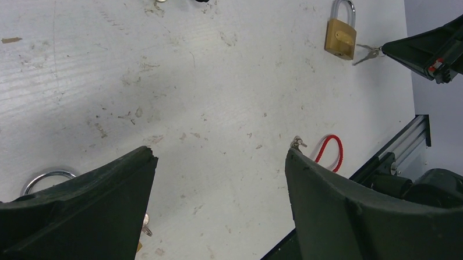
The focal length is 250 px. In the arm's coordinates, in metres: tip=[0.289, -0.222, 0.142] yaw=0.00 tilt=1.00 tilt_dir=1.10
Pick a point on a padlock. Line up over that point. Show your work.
Padlock: pixel (341, 32)
Going straight down, the gripper lands at: (147, 136)
Offset right in the image ~ 0.312 m
Offset up in the image ~ 0.160 m
Image right, in the arm's axes = (cos(yaw), sin(yaw)) = (cos(0.00), sin(0.00)) = (1.000, 0.000)
Image up, in the arm's axes = (-sin(yaw), cos(yaw)) = (0.000, 1.000)
Move = offset right * image right + offset up * image up = 0.312 * (1.000, 0.000) + 0.160 * (0.000, 1.000) = (0.312, 0.160) m
Target = tip + move = (0.289, -0.222) + (0.312, 0.160) = (0.601, -0.062) m
Distance to move = sqrt(0.312**2 + 0.160**2) = 0.351 m
Lined up to begin with (within 0.02 m)? 0.351 >= 0.02, so no
